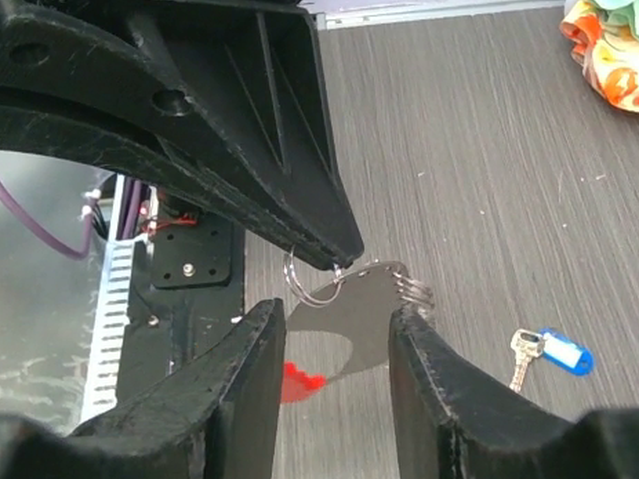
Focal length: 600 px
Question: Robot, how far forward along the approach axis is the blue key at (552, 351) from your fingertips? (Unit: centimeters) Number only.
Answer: 15.4

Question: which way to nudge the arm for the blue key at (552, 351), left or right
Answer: right

